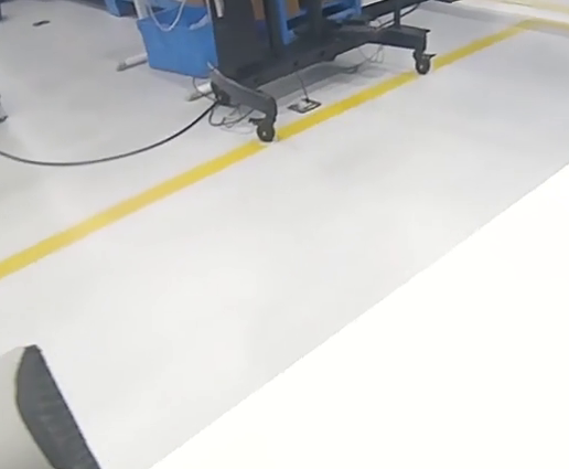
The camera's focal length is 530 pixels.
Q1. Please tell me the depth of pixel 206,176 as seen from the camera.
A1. 2.05 m

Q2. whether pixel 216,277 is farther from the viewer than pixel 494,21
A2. nope

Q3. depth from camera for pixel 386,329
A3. 0.44 m

